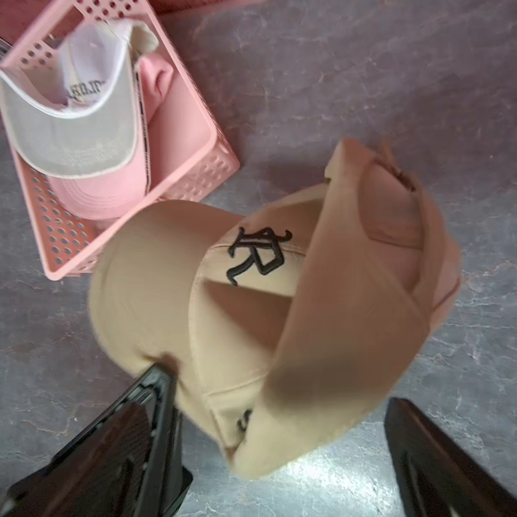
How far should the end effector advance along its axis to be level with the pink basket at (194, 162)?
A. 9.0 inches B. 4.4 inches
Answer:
A.
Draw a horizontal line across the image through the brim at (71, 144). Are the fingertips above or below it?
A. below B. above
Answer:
A.
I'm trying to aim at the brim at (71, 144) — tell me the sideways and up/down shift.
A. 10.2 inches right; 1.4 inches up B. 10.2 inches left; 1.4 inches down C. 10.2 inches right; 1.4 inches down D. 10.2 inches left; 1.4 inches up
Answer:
D.
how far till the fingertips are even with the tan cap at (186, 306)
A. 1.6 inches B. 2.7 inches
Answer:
B.
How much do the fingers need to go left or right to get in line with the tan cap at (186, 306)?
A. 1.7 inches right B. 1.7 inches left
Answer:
B.
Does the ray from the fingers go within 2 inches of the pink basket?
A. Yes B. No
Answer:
B.
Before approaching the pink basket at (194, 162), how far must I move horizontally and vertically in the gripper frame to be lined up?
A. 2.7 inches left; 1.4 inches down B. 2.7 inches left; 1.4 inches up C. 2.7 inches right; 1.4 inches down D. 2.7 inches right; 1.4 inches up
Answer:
B.
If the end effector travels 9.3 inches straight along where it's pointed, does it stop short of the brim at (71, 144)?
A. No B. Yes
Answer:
B.
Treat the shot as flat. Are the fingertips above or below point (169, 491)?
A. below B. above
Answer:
B.
